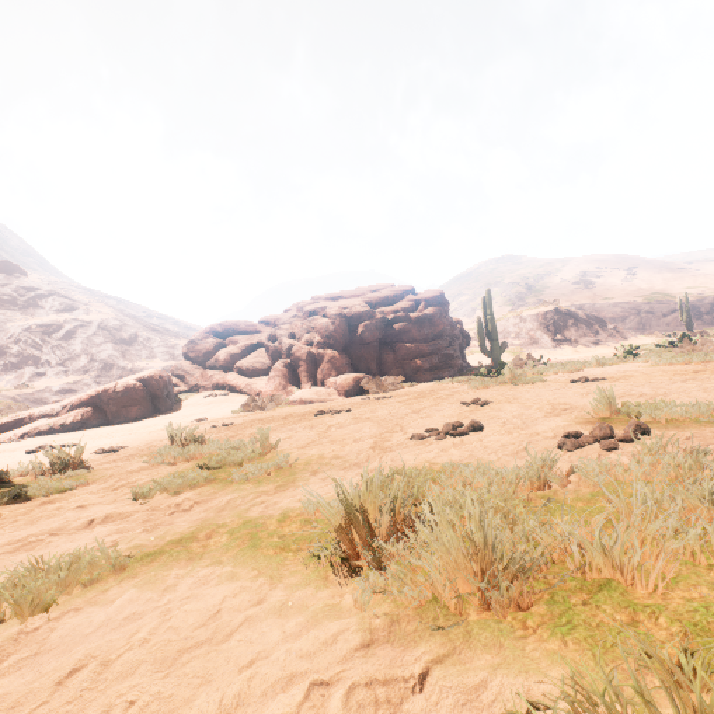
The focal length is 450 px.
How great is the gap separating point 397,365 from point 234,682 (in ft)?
49.2

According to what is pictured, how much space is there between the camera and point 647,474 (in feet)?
8.60

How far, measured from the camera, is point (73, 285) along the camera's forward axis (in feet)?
228

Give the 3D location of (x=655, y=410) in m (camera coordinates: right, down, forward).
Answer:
(3.10, 0.55, 4.54)

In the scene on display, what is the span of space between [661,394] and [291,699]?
230 inches

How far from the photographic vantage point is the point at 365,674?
1354 mm

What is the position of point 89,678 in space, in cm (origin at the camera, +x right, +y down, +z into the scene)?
(-83, 100, 149)

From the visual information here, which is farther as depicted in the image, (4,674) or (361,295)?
(361,295)

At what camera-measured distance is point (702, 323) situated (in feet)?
147

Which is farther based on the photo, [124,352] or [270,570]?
[124,352]

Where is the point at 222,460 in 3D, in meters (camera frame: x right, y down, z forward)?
(-1.45, 1.12, 4.99)

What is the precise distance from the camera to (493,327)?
1897 cm

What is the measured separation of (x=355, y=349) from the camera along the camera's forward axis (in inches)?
642

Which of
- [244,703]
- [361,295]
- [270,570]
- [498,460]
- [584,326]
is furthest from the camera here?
[584,326]

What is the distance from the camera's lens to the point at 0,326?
145 ft

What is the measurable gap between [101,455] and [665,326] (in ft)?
179

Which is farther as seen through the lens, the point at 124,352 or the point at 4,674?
the point at 124,352

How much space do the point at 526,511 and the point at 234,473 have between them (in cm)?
311

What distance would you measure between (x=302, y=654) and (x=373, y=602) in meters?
0.35

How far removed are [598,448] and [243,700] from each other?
3159mm

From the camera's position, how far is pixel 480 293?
230ft

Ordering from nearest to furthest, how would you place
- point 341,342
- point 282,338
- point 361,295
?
point 341,342 < point 282,338 < point 361,295

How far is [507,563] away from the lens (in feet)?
5.47
